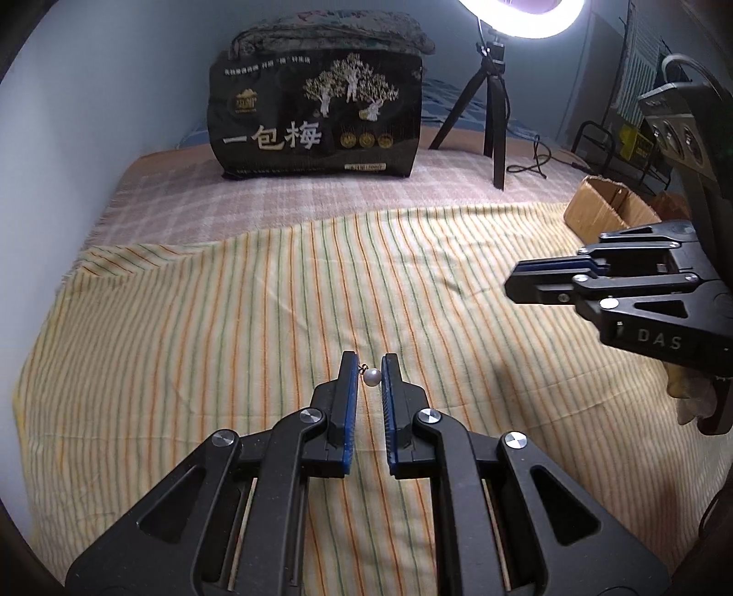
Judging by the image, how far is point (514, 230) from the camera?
0.837 ft

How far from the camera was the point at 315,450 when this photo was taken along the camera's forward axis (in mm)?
69

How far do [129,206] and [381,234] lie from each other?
1.059ft

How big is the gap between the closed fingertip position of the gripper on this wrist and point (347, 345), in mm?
38

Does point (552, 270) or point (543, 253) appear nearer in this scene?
point (552, 270)

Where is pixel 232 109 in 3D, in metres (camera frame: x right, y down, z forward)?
(-0.146, -0.195, 0.237)

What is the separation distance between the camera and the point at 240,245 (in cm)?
20.7

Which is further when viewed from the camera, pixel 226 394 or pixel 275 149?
pixel 275 149

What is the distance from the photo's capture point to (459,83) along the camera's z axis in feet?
4.268

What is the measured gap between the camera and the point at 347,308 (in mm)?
183

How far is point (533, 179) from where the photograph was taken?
362 mm

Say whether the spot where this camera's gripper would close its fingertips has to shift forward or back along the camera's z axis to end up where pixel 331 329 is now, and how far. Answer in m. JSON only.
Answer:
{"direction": "forward", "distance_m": 0.042}

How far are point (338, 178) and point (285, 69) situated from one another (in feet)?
0.466

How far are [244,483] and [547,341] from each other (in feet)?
0.663

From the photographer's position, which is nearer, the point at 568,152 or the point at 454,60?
the point at 568,152

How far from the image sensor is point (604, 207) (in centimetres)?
21.0

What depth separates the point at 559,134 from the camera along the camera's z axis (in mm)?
1590

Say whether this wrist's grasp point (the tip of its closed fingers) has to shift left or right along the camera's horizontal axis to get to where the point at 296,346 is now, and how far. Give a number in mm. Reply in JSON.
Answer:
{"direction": "left", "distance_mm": 42}

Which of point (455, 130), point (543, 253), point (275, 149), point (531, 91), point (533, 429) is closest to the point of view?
point (533, 429)

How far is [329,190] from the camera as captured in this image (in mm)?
277

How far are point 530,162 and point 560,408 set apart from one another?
44.2cm

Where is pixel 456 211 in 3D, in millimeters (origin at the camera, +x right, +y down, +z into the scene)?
(88, -77, 262)

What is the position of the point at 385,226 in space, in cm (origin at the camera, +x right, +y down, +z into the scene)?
(1.6, -5.4, 24.0)

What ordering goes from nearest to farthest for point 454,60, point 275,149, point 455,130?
point 275,149, point 455,130, point 454,60

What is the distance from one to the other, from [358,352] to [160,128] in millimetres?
587

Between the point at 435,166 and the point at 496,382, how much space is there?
28.6 centimetres

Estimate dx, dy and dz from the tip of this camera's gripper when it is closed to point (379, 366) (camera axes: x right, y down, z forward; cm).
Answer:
(0.7, 1.0, 2.9)
